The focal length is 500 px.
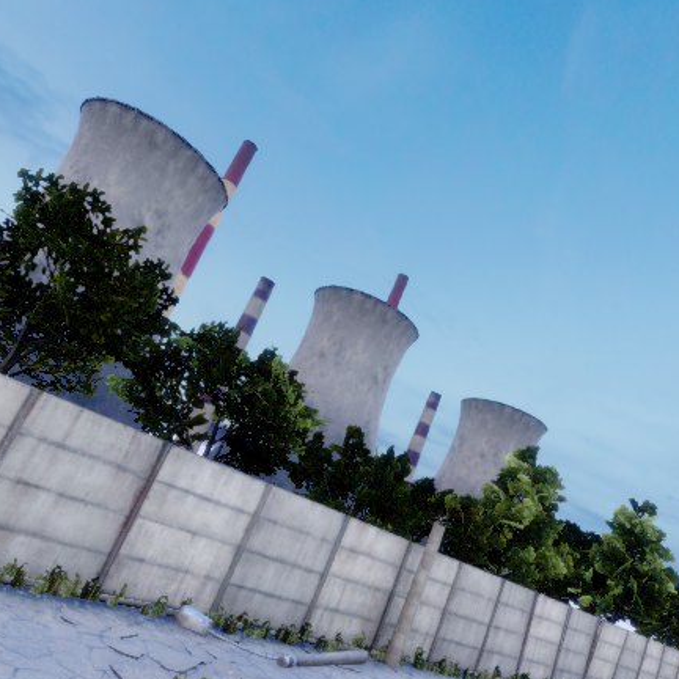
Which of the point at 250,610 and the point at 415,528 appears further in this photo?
the point at 415,528

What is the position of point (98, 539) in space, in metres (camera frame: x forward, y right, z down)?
(11.52, -5.52, 4.68)

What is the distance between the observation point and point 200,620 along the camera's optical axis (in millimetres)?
11371

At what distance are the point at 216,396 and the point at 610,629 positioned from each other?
2287 centimetres

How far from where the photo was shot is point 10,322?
54.0 ft

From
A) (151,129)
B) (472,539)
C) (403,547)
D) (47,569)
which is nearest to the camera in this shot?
(47,569)

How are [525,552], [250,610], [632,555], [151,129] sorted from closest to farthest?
[250,610], [525,552], [632,555], [151,129]

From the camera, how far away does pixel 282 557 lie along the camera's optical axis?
46.0 ft

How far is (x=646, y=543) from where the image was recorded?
29.8 meters

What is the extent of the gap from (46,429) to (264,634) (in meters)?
7.44

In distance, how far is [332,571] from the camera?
14911 mm

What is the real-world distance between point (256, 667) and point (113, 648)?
3315 mm

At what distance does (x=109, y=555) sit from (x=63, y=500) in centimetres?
168

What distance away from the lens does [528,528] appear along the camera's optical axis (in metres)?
23.0

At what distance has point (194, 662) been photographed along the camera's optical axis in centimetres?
953

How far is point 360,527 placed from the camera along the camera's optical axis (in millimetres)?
15555

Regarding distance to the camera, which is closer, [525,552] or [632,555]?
[525,552]

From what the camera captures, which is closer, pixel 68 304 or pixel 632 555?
pixel 68 304

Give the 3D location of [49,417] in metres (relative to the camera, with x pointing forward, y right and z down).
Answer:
(11.17, -6.23, 1.76)

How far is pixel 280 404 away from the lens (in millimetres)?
18664

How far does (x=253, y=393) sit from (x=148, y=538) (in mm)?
7191

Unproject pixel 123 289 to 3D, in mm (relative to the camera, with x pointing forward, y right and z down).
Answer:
(13187, -5377, -1142)

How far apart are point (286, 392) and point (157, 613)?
927 centimetres
